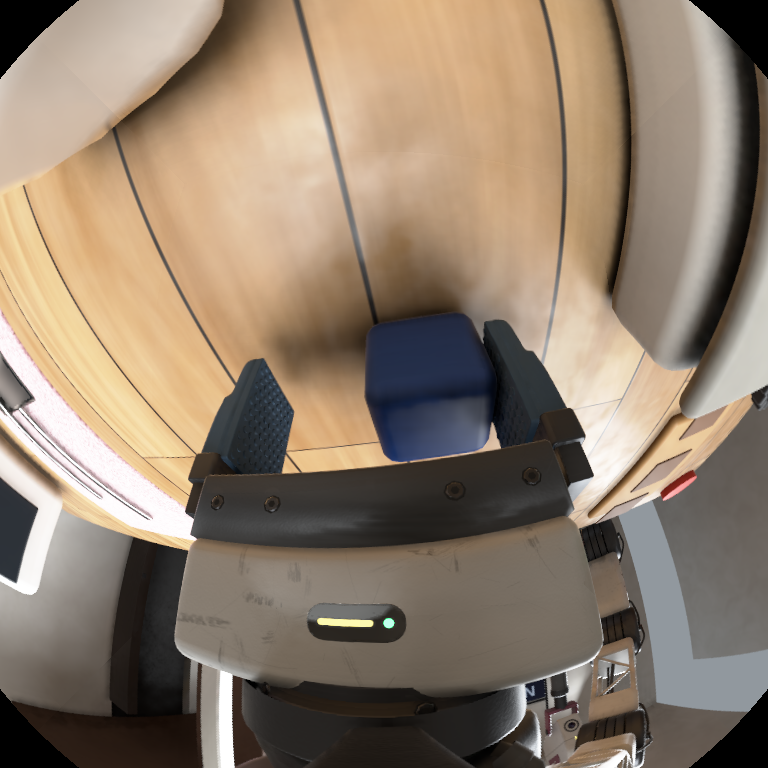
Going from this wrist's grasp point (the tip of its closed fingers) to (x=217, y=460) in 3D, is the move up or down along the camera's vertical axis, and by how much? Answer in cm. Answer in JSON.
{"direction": "down", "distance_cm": 3.1}

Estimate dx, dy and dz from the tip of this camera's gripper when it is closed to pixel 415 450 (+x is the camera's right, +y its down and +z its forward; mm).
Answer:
(16, 34, -10)

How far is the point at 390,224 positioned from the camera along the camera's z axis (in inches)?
4.07

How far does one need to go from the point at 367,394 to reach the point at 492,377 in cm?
4.5

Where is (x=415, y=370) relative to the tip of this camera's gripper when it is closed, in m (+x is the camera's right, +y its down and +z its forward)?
(0.014, 0.001, -0.028)

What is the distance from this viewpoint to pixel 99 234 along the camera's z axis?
85mm

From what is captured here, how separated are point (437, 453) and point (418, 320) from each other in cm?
5.8

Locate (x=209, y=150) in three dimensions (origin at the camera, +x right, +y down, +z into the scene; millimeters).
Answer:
(-67, -89, 74)

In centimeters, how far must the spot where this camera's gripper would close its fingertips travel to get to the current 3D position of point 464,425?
4.5

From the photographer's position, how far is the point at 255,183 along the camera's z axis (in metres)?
0.087

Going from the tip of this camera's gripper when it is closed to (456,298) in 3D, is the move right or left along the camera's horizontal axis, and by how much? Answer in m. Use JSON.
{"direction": "right", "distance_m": 0.036}

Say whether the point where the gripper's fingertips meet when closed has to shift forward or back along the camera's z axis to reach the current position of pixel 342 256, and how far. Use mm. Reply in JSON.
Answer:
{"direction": "back", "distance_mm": 19}

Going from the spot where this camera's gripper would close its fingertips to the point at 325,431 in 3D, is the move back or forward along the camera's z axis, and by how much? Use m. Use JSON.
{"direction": "forward", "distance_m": 0.062}

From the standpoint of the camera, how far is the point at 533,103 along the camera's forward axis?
0.210ft

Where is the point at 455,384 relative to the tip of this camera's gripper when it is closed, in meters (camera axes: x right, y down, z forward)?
(0.027, 0.006, -0.033)

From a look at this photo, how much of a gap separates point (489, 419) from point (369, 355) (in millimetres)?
54

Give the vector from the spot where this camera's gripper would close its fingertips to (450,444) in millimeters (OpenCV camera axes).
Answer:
(31, 31, -12)

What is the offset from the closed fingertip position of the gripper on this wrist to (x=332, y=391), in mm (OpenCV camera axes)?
(-26, 10, 36)

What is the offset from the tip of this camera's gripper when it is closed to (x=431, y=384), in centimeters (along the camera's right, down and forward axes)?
(1.9, 0.6, -3.2)

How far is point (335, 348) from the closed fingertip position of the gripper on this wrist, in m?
0.028
